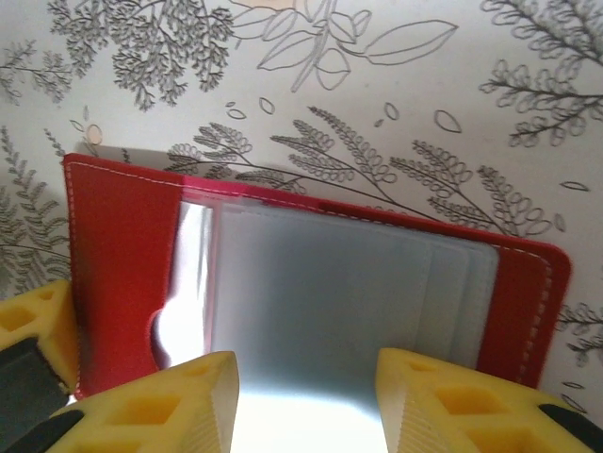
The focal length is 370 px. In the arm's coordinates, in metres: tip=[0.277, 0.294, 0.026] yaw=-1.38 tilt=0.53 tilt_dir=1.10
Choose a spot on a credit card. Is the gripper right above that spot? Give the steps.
Credit card: at (320, 293)
Spot straight below the gripper: (321, 352)
Gap right in the image ≈ 0.000 m
Gap up in the image ≈ 0.016 m
Image right, in the arm's axes = (cos(yaw), sin(yaw)) = (cos(-1.38), sin(-1.38)) = (0.190, -0.982)
Image up, in the arm's axes = (-sin(yaw), cos(yaw)) = (0.982, 0.190)
Move = gap right × image right + gap up × image up = 0.000 × (0.190, -0.982) + 0.016 × (0.982, 0.190) = (0.016, 0.003) m
Target = tip + move = (0.277, 0.294) + (0.016, 0.003) = (0.293, 0.297) m
Distance to move = √(0.016² + 0.003²) = 0.016 m
Lined up (within 0.02 m)? 0.016 < 0.02, so yes
